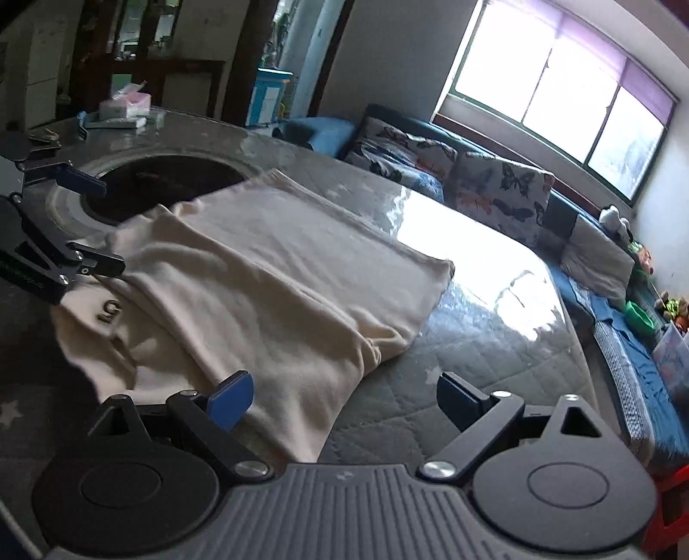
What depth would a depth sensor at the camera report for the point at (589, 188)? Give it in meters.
The point at (589, 188) lies at roughly 2.11 m from the camera.
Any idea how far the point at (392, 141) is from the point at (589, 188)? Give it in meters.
distance from the point at (392, 141) to the point at (589, 188) is roughly 1.92 m
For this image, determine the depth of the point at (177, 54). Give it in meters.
The picture puts the point at (177, 54) at a depth of 2.00 m.
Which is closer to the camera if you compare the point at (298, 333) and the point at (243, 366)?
Between the point at (298, 333) and the point at (243, 366), the lens is nearest to the point at (243, 366).
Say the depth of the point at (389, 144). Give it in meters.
The z-distance from the camera to the point at (389, 144) is 1.78 m.
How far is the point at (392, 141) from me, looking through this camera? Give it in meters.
The picture puts the point at (392, 141) at a depth of 1.78 m.
